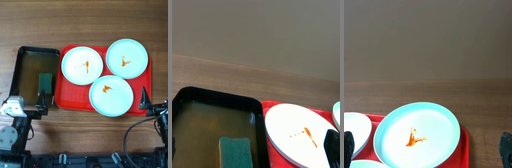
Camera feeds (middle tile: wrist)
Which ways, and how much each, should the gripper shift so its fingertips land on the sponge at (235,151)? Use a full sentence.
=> Measured from the fingertips in the gripper frame, the sponge at (235,151) lies 23 mm left, 131 mm down and 99 mm forward.
